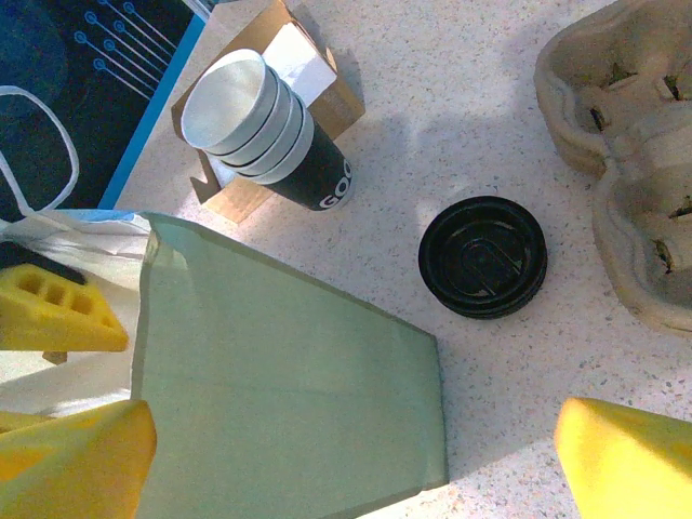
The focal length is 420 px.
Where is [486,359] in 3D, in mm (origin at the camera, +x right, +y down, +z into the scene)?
(105, 73, 321)

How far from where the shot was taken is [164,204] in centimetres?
62.3

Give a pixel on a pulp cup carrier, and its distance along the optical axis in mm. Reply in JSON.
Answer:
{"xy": [633, 163], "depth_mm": 240}

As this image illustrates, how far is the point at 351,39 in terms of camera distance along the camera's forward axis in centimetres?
52.2

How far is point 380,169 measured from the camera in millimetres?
434

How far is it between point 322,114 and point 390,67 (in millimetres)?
98

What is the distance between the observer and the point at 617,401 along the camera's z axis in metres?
0.27

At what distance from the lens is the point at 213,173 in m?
0.56

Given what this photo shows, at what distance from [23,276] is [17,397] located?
0.09 meters

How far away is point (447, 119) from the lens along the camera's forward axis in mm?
410

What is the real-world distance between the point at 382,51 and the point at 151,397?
477 mm

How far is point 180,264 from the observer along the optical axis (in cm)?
13.4

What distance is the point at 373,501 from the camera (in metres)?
0.21

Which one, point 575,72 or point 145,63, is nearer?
point 575,72

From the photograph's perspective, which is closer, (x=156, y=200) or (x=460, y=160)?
(x=460, y=160)

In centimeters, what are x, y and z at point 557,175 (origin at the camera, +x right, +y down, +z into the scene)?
(16.8, -7.1, 33.7)

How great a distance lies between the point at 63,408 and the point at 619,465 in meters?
0.28

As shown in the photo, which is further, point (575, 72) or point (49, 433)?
point (575, 72)
